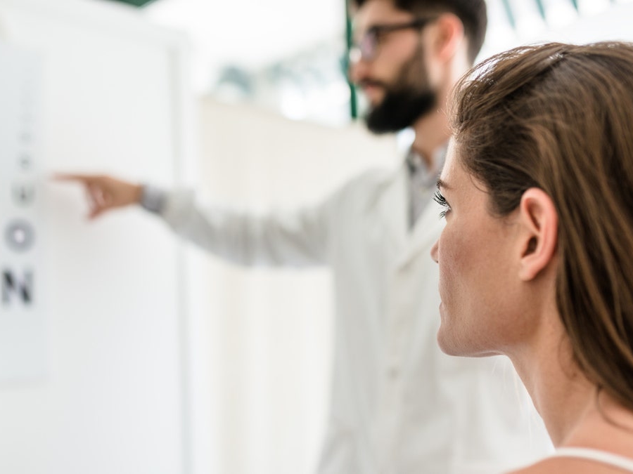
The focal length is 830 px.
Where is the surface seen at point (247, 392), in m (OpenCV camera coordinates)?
(-0.16, 0.37, 1.94)

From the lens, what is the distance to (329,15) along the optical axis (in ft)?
10.9

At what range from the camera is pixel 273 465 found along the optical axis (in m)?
1.97

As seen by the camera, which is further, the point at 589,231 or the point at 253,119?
the point at 253,119

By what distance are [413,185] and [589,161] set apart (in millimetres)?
891

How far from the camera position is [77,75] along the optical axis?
1.46 metres

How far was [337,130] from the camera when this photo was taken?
7.33 feet

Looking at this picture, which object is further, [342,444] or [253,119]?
[253,119]

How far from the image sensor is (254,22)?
3425mm

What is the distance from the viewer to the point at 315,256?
1739mm

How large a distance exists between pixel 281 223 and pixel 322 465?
49 centimetres

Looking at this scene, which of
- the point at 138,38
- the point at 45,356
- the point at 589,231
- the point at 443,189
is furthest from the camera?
the point at 138,38

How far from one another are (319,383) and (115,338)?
78cm

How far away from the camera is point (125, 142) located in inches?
60.4

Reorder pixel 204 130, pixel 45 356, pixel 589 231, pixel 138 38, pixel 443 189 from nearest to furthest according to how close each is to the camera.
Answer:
pixel 589 231
pixel 443 189
pixel 45 356
pixel 138 38
pixel 204 130

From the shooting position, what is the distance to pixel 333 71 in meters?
3.41

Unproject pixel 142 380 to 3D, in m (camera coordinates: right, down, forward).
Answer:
(-0.31, 0.26, 1.48)

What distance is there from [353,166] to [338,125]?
12cm

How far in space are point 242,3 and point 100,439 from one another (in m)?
2.20

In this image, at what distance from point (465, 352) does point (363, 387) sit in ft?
2.37

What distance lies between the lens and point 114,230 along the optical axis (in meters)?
1.49

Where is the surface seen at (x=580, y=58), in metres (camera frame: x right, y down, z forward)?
(0.23, -0.15, 0.72)

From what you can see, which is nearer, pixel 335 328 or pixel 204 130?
pixel 335 328
